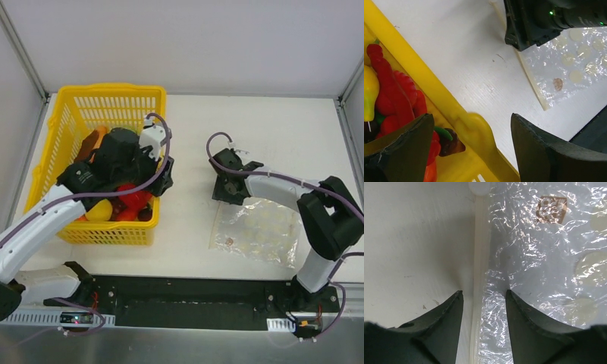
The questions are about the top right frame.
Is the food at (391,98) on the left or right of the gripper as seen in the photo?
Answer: left
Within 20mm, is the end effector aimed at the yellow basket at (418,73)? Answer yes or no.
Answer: no
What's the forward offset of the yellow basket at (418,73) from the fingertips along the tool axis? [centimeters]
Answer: 1.3cm
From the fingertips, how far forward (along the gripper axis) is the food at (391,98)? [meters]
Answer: 0.073m
